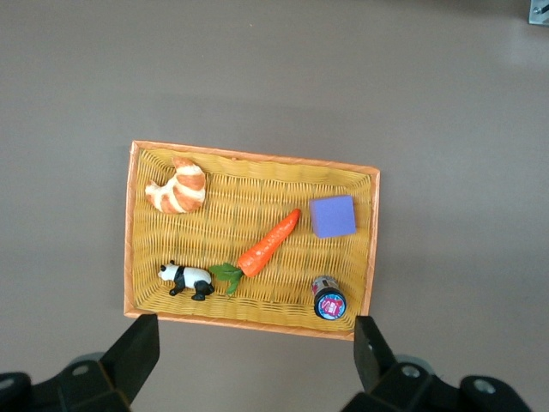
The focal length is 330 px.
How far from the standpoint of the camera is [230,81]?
57.1 cm

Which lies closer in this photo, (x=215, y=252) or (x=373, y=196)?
(x=373, y=196)

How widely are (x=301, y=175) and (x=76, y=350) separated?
0.51 meters

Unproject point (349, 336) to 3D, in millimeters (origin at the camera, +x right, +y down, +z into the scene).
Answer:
(117, 206, 536)

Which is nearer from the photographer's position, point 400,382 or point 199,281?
point 400,382

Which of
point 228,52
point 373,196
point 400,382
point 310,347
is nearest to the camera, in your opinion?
point 400,382

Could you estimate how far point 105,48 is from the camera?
56.5 cm

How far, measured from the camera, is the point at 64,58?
0.56 m

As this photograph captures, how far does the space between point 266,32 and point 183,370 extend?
619 mm

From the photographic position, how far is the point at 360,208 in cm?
54.9

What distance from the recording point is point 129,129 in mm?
574

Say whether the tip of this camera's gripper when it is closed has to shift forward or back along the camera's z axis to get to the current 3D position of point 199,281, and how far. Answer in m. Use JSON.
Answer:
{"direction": "forward", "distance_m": 0.392}

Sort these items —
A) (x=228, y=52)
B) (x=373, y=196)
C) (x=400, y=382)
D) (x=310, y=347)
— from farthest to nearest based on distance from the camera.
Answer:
(x=310, y=347), (x=228, y=52), (x=373, y=196), (x=400, y=382)

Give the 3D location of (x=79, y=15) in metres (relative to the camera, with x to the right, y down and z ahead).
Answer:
(-0.336, -0.329, 0.560)

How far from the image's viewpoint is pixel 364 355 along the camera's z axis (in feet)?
0.43

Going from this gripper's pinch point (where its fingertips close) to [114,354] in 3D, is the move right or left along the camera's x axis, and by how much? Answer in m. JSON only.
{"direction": "left", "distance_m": 0.048}

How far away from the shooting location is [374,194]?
1.715 ft

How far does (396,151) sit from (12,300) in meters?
0.73

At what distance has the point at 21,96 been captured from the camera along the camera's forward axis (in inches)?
22.35

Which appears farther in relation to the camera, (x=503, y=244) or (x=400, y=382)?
(x=503, y=244)

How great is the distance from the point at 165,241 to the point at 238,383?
292 millimetres

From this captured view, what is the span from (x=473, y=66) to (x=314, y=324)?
52.3 centimetres

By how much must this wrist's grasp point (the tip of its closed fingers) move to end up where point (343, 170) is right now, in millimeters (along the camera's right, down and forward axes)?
(115, -124, 360)

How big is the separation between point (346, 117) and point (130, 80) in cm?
37.7

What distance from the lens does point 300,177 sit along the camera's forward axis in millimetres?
560

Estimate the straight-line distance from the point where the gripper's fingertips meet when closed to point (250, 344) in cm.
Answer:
47.6

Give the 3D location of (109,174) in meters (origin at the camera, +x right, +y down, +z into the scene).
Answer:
(-0.294, -0.061, 0.579)
